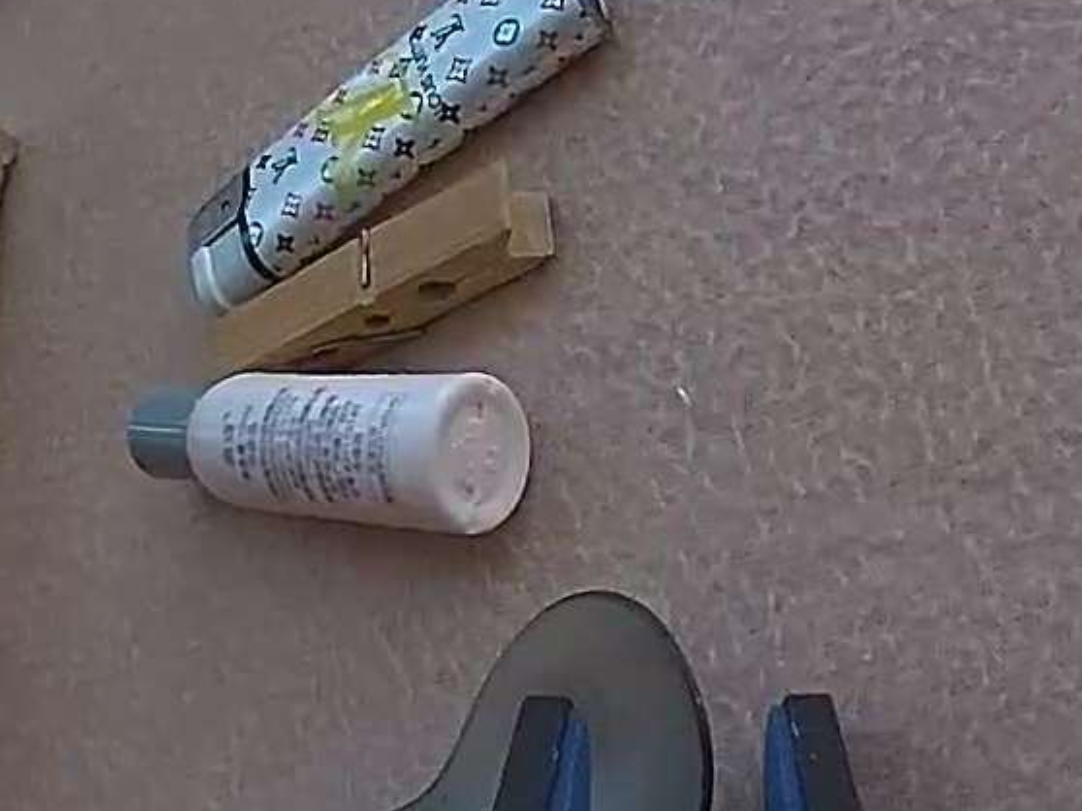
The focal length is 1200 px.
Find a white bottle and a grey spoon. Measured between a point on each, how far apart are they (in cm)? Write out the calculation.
White bottle: pixel (350, 453), depth ≈ 14.3 cm
Grey spoon: pixel (623, 765), depth ≈ 12.5 cm
Difference in the image plane ≈ 4.7 cm
Depth difference = 14.3 - 12.5 = 1.8 cm
Distance = sqrt(difference in the image plane^2 + depth difference^2) = sqrt(4.7^2 + 1.8^2) = 5.0 cm
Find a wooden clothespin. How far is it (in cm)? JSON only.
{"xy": [388, 291], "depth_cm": 15.9}
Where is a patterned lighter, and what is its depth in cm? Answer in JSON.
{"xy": [406, 115], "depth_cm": 16.8}
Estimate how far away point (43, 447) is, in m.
0.216
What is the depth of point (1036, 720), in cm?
11.5
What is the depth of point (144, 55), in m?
0.233
